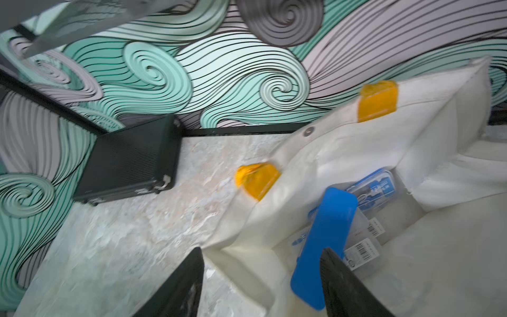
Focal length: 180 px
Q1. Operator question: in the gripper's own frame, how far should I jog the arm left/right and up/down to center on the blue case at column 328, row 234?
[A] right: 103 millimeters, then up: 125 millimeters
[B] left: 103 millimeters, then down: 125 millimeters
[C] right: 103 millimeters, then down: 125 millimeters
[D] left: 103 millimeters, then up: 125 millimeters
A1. [C] right: 103 millimeters, then down: 125 millimeters

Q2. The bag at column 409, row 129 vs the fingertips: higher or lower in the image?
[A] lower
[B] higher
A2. [B] higher

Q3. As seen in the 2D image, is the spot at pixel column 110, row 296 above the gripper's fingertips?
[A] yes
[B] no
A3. [B] no

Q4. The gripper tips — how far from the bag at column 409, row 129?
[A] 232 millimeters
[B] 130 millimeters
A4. [A] 232 millimeters

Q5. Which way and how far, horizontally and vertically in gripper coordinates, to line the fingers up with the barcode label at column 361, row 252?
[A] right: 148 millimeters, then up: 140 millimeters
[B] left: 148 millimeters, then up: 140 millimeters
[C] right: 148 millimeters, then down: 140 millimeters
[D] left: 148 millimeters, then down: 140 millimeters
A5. [C] right: 148 millimeters, then down: 140 millimeters

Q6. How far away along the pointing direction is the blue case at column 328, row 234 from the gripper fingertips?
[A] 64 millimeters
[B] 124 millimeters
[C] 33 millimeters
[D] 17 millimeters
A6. [B] 124 millimeters

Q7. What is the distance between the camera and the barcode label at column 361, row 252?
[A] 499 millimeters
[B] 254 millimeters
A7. [B] 254 millimeters

